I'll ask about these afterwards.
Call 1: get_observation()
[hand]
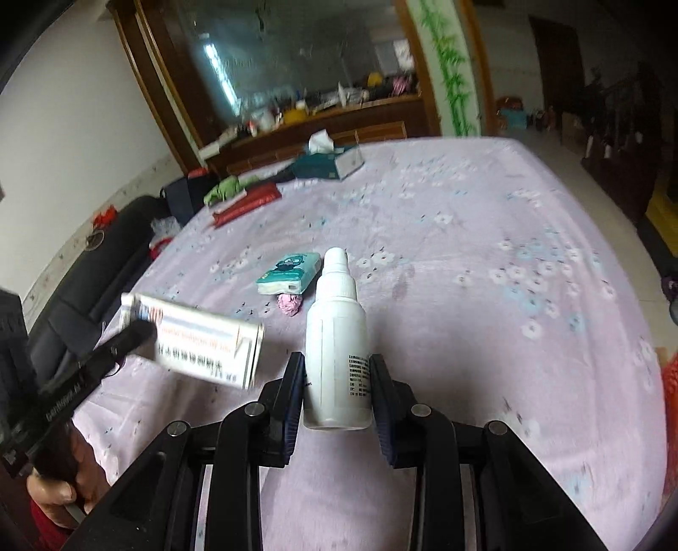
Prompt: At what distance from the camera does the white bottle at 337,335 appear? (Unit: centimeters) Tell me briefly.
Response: 11.0 centimetres.

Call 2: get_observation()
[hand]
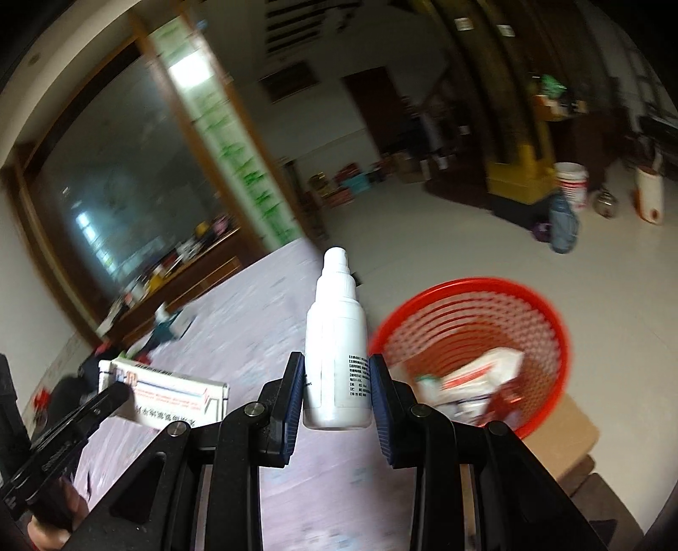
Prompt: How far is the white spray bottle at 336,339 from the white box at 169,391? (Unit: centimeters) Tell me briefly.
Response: 16.1 centimetres or so.

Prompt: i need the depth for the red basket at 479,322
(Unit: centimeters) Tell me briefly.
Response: Roughly 29.0 centimetres from the viewpoint.

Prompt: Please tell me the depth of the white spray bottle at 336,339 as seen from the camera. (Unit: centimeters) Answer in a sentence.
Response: Its depth is about 11.1 centimetres.

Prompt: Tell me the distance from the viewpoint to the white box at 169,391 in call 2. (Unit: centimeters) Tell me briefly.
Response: Roughly 17.1 centimetres from the viewpoint.

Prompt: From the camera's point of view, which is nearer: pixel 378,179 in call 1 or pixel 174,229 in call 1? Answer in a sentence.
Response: Pixel 378,179 in call 1 is nearer the lens.

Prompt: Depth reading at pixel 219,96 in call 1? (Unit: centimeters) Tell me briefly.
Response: Close to 111.6 centimetres.

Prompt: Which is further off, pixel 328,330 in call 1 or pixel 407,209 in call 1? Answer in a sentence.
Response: That's pixel 407,209 in call 1.

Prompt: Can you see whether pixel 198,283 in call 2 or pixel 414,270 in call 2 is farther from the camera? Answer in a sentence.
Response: Pixel 414,270 in call 2 sits farther back.

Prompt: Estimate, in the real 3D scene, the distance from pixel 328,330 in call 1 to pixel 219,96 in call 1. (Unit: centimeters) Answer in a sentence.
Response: I'd say 170.0 centimetres.

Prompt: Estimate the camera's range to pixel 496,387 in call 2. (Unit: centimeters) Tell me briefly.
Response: Somewhere near 23.9 centimetres.

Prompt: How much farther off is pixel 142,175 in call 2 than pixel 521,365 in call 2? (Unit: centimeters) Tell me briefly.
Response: Looks like 79.1 centimetres.

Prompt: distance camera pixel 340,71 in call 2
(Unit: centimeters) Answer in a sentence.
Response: The camera is 342.0 centimetres from pixel 340,71 in call 2.

